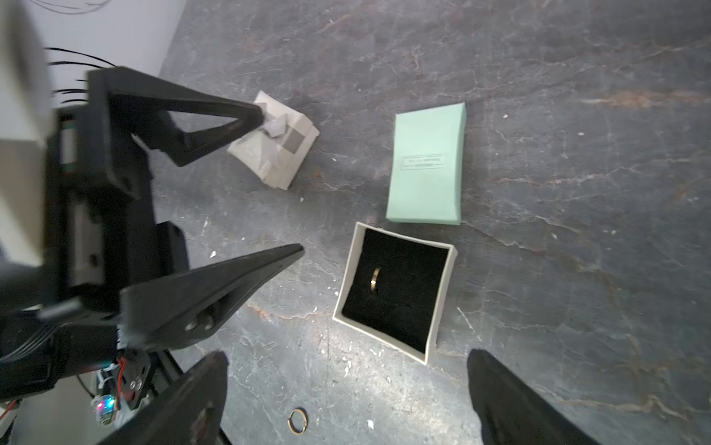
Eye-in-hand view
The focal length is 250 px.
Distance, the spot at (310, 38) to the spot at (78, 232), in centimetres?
about 30.1 centimetres
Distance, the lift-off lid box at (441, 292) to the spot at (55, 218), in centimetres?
about 20.3 centimetres
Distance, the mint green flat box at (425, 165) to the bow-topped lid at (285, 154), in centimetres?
about 14.1 centimetres
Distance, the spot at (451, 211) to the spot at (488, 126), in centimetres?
about 7.9 centimetres
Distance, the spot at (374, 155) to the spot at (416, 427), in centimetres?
about 20.6 centimetres
